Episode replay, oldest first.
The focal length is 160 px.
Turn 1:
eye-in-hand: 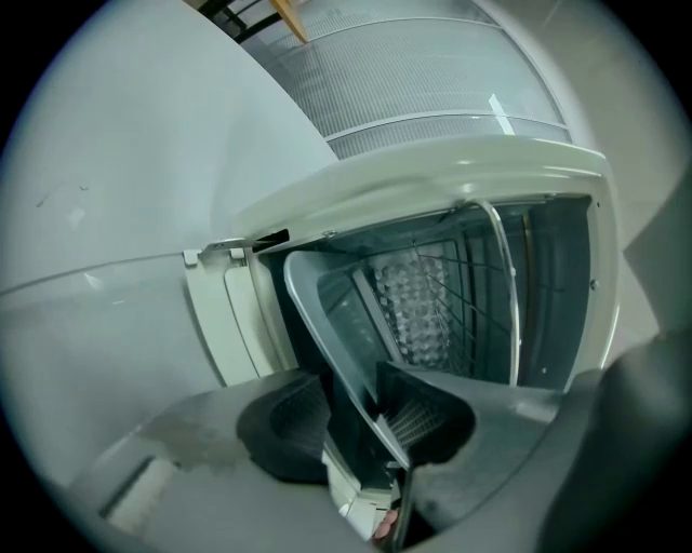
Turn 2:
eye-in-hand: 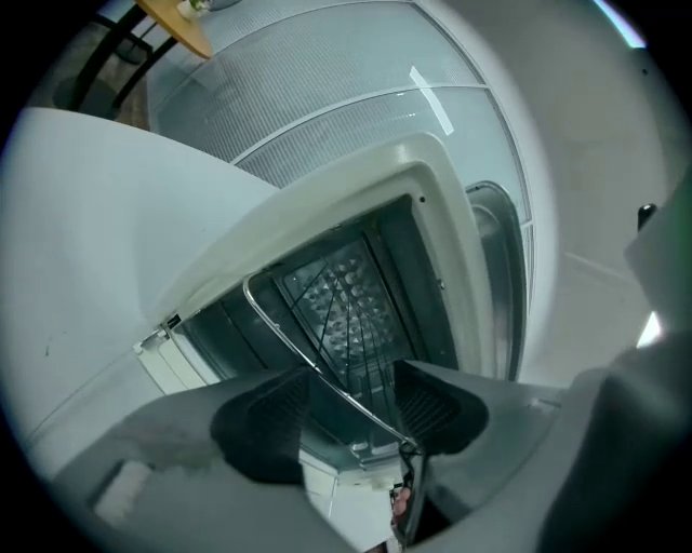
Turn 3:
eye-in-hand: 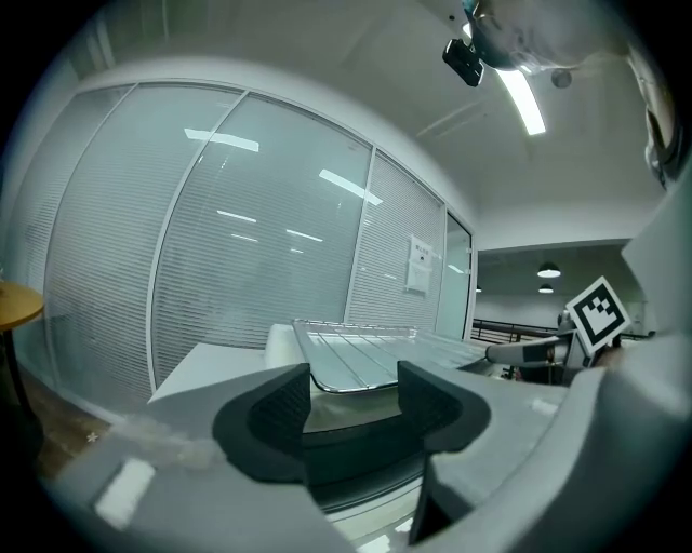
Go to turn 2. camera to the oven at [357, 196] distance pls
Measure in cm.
About 7.1 centimetres from the camera.

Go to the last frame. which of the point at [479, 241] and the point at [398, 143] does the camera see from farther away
The point at [479, 241] is further away.

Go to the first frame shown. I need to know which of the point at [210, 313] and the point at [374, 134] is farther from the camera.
Looks like the point at [374, 134].

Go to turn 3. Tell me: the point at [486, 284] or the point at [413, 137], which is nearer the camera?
That's the point at [413, 137].

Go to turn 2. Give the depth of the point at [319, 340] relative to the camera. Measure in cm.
Looks like 35.7 centimetres.

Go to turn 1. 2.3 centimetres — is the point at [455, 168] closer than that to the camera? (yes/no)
No

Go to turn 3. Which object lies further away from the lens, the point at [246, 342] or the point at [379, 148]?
My answer is the point at [379, 148].

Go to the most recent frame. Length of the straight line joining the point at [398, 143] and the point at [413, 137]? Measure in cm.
The distance is about 38.9 centimetres.

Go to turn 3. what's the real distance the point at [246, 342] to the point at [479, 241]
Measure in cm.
Just about 296.3 centimetres.

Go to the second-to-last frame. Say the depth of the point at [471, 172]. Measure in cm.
It's about 74.5 centimetres away.

